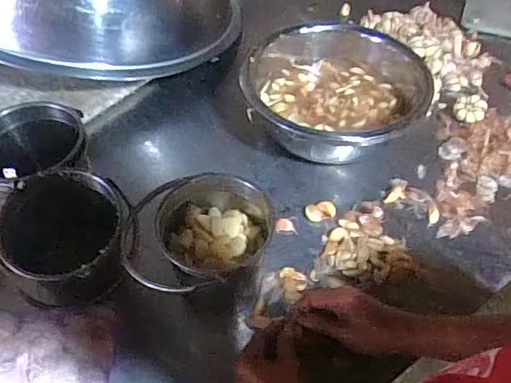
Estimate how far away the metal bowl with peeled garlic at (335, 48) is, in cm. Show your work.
Edges: (239, 88), (433, 88)
Actual size ≈ 31.5 cm
Size in the image = 433 − 239 = 194 px
Focal length ≈ 500 px
Distance = focal length × actual size ÷ size in the image = 500 × 31.5 ÷ 194 = 81.2 cm
